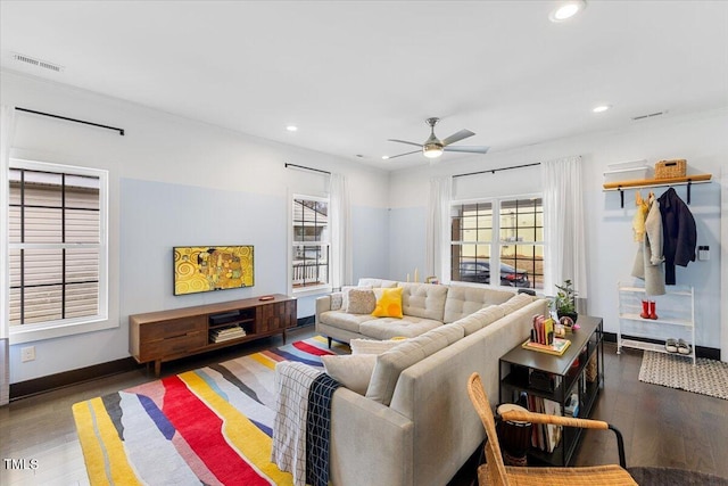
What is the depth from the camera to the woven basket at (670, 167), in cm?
368.6
